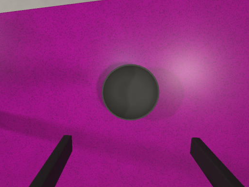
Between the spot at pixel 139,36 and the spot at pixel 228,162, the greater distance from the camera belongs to the spot at pixel 228,162.
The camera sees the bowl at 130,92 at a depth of 38.3 centimetres.
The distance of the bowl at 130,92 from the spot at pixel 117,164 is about 18.9 centimetres.
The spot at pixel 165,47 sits 36.5 centimetres from the camera.
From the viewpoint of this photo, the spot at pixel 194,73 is 37.9 centimetres away.
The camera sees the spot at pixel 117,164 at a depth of 42.7 centimetres.
